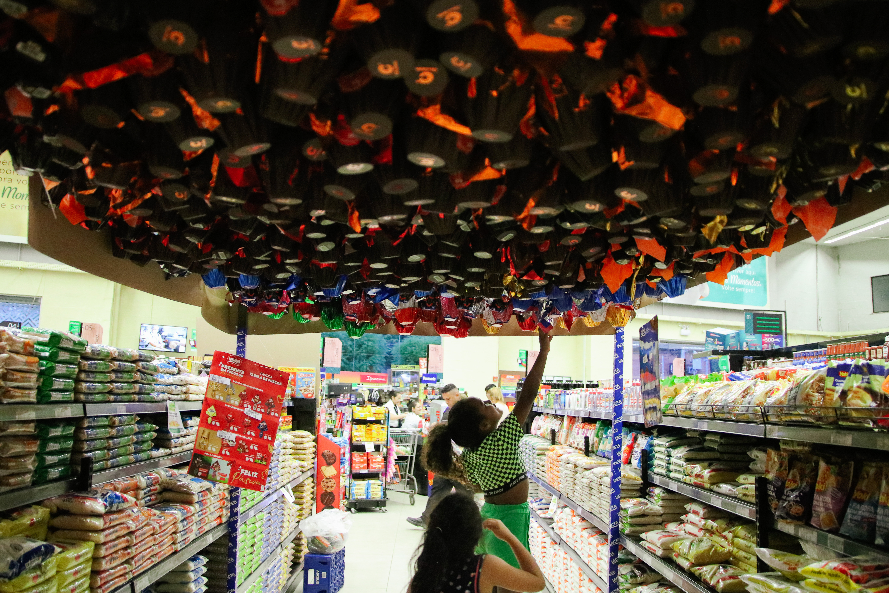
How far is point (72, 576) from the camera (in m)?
2.06
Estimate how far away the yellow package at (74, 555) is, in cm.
209.2
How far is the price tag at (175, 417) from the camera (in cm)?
324.8
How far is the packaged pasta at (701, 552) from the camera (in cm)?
273.4
